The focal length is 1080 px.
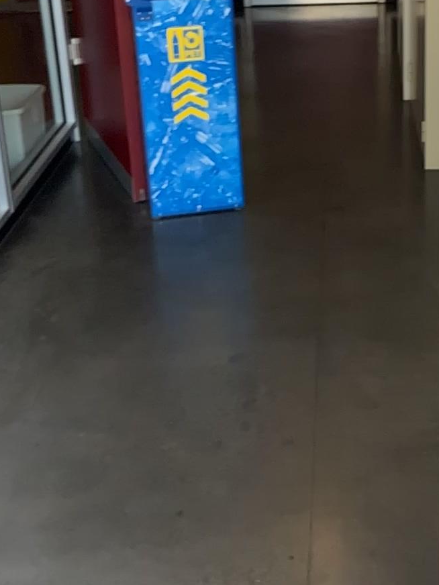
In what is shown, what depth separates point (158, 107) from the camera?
158 inches

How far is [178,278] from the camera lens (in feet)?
12.1

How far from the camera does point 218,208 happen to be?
415 cm

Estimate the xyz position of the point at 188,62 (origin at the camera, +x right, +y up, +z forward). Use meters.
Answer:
(-0.12, 0.84, 3.90)

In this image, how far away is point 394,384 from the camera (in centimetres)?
300

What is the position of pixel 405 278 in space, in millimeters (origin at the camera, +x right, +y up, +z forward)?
(608, 44, 3530)

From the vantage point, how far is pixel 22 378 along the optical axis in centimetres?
315

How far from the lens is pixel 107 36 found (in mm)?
4250

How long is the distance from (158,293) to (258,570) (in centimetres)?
138

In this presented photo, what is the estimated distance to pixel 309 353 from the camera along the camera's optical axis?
125 inches

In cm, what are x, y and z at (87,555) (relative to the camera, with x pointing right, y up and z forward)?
(-28, -56, 247)

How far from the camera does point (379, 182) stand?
4.29 meters

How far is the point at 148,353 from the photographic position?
324 cm
